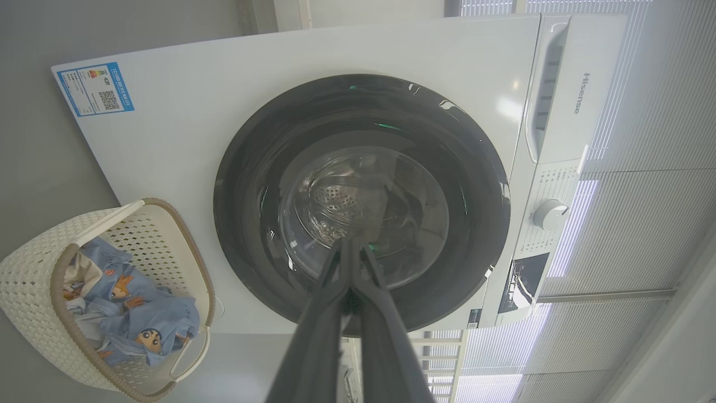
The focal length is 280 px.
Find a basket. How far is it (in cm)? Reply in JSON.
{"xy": [142, 225], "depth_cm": 45.5}
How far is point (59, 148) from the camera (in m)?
0.388
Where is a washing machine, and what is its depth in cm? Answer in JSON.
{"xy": [394, 135], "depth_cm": 38.1}
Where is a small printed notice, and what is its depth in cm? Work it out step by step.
Pixel: (93, 84)
Edge pixels: (91, 66), (99, 114)
Span in the image = √((99 − 91)² + (114 − 66)²) = 49 px
Physical span ≈ 6.4 cm
Distance from the camera = focal length × physical span ÷ span in the image = 280 × 6.4 ÷ 49 = 36.6 cm
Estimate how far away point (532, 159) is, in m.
0.399
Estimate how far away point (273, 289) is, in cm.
49.2
